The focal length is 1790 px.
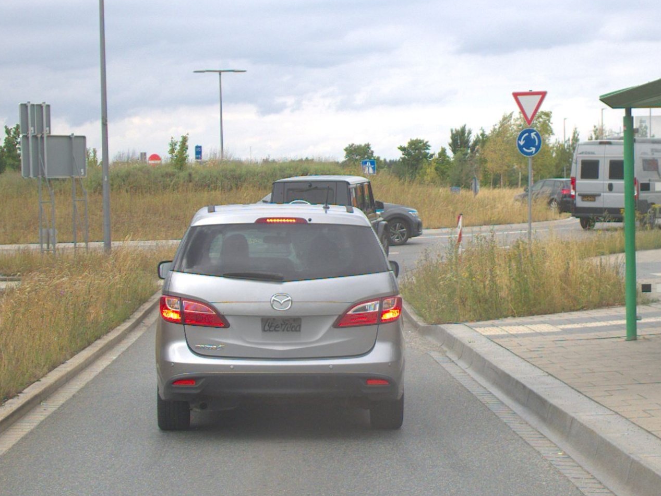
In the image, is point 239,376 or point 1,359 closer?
point 239,376

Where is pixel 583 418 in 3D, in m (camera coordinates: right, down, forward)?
(1.68, 1.13, 11.91)

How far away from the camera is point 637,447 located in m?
10.4

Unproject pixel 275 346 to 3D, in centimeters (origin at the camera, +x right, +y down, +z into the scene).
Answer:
(-36, 64, 1174)

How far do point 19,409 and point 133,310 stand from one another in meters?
10.5

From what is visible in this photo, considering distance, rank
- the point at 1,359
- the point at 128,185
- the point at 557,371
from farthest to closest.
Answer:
the point at 128,185
the point at 557,371
the point at 1,359

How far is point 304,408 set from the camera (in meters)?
12.4

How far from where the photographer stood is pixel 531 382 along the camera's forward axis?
14.8m

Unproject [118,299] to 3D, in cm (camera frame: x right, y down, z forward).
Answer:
(-267, 65, 2250)

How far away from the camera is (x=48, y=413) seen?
13.7 meters

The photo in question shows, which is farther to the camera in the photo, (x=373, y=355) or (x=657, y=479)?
(x=373, y=355)

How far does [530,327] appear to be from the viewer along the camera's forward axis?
20722 mm

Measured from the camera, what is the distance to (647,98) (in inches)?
648

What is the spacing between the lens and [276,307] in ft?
38.5

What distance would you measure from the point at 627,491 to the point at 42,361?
694cm

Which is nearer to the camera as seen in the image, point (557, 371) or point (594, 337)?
point (557, 371)

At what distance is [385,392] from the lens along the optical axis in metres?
11.6

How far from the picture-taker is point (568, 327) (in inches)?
805

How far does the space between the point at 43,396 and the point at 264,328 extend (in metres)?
2.94

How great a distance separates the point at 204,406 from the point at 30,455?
1191mm

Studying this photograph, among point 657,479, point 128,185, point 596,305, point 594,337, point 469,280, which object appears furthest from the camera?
point 128,185

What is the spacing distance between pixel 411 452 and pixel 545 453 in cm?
87

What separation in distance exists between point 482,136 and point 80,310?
17382 mm
